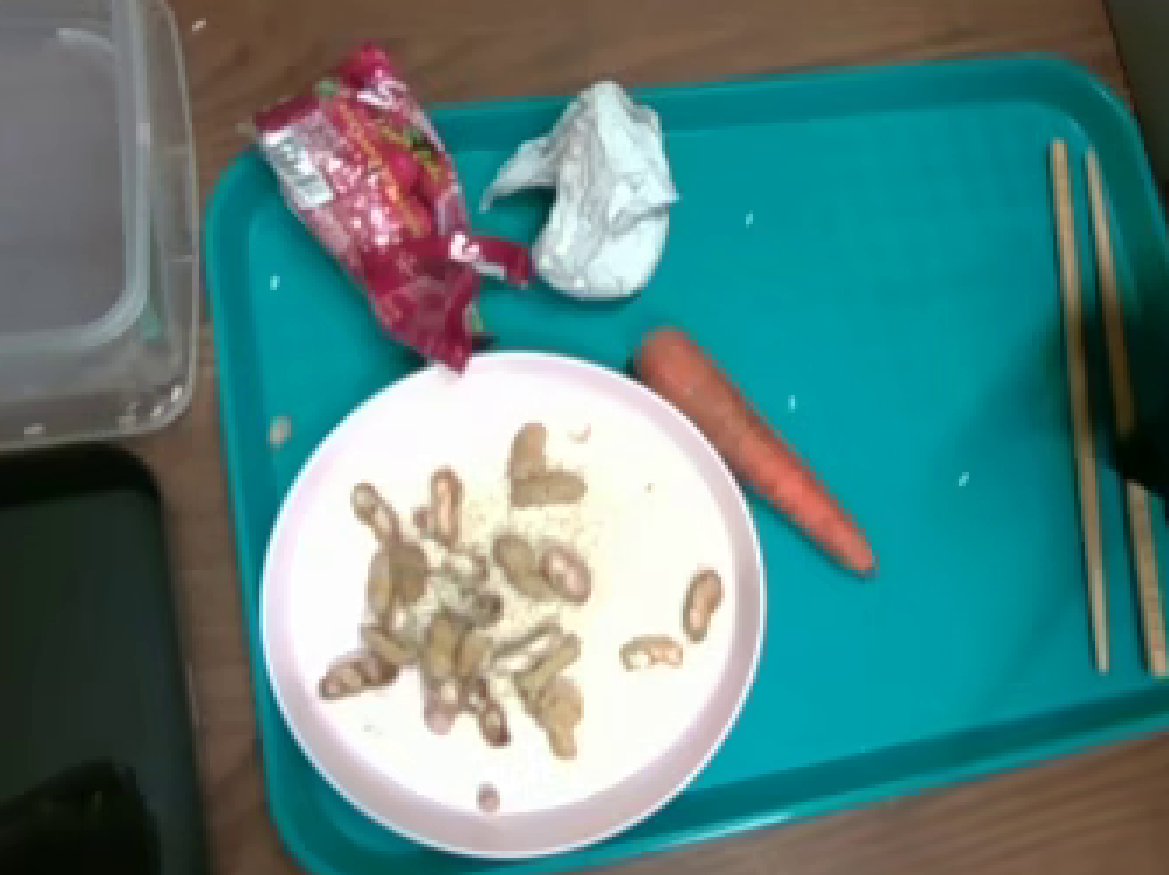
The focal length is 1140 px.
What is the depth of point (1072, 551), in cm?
49.0
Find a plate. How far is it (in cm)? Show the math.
Position in the image: (663, 526)
Edge pixels: (260, 605), (764, 605)
Size in pixels = 764 - 260 = 504 px
Physical size ≈ 18.9 cm
Distance from the camera = focal length · physical size / size in pixels = 1140 · 18.9 / 504 = 42.8 cm
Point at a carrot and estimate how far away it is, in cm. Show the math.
Position in the image: (677, 369)
Edge pixels: (646, 340), (874, 568)
Size in pixels = √((874 - 646)² + (568 - 340)²) = 322 px
Physical size ≈ 12.9 cm
Distance from the camera = focal length · physical size / size in pixels = 1140 · 12.9 / 322 = 45.7 cm
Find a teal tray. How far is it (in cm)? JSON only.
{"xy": [862, 281], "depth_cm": 50.0}
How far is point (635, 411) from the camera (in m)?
0.454
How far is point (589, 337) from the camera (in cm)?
47.2
